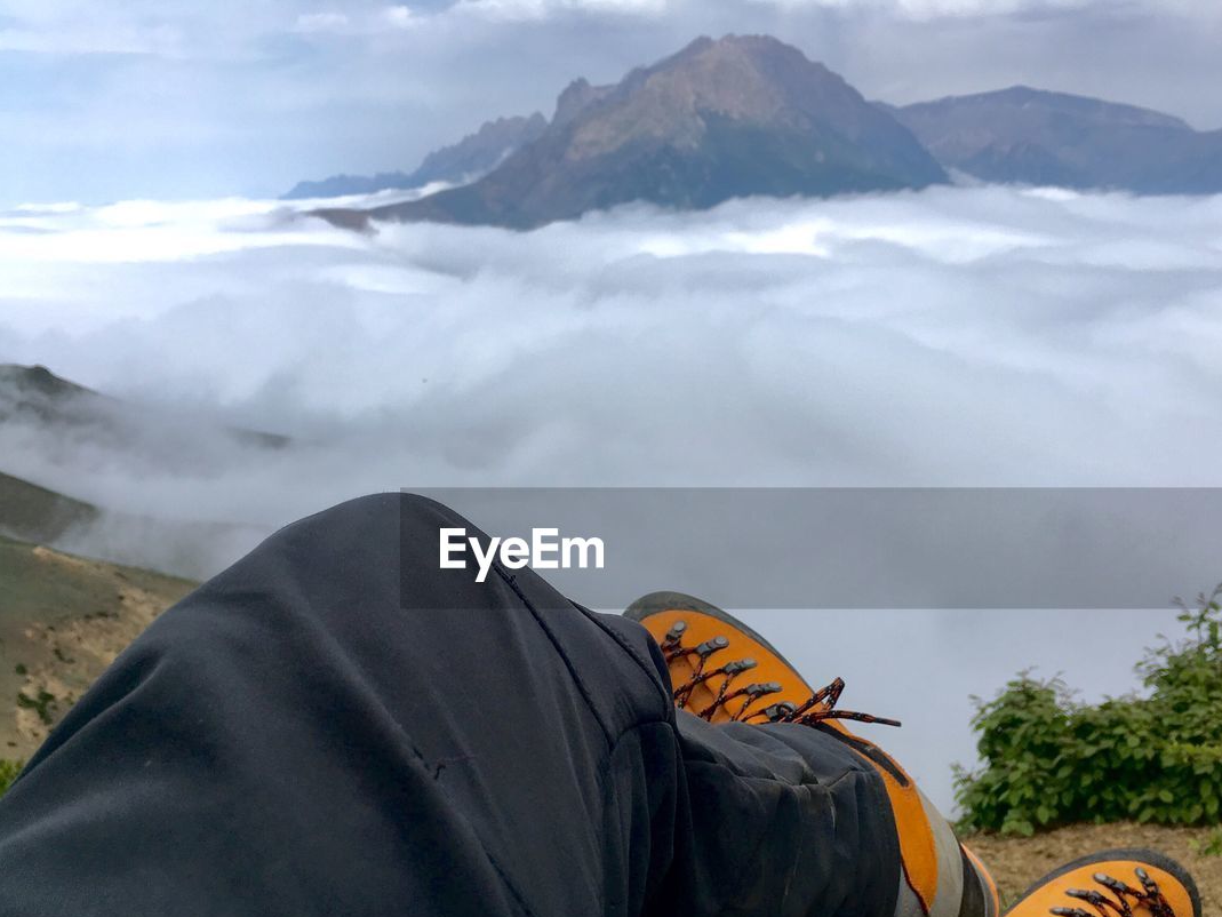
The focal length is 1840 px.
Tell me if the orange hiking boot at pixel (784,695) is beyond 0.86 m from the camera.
yes

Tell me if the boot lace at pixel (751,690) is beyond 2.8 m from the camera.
no

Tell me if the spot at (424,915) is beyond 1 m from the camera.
no

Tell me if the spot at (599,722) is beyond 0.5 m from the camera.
yes

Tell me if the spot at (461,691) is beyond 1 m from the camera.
no

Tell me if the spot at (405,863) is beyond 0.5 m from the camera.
yes

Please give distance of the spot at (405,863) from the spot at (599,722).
0.140 m

